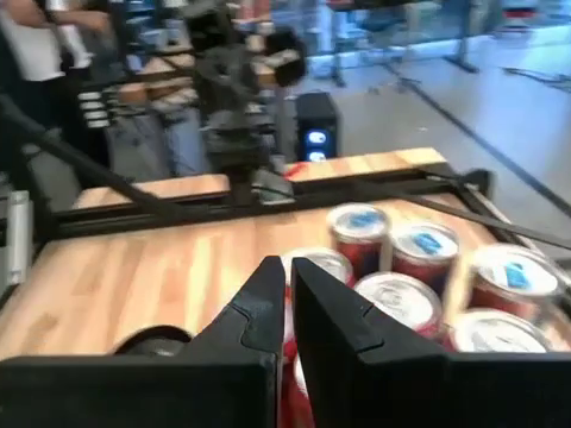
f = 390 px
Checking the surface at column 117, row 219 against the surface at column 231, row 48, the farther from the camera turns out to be the surface at column 117, row 219.
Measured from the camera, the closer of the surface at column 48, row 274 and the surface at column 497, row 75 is the surface at column 48, row 274.
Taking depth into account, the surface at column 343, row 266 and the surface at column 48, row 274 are 515 millimetres apart.
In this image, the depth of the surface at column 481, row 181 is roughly 685 millimetres.
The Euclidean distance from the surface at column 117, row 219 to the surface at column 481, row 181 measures 651 millimetres.
